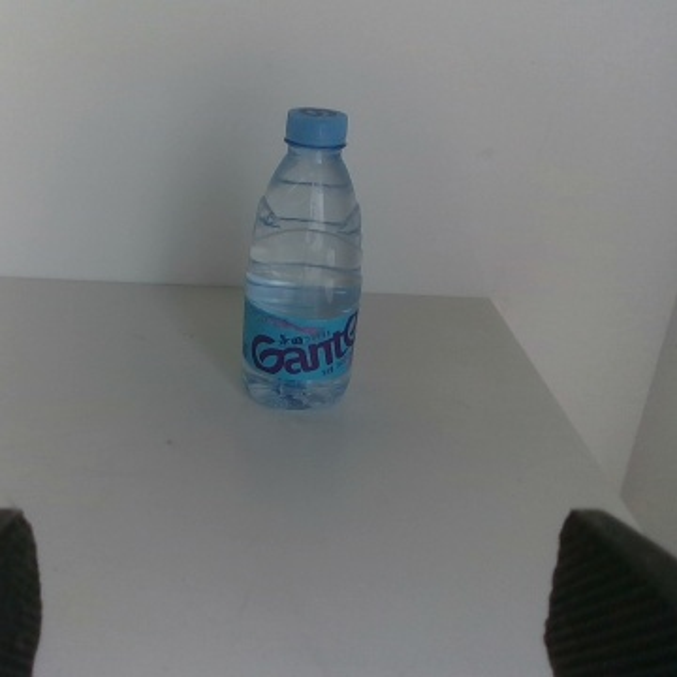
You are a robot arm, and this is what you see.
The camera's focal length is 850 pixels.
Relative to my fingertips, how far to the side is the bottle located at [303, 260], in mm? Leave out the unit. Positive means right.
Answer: 19
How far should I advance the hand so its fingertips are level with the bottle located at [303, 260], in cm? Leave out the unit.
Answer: 35.7
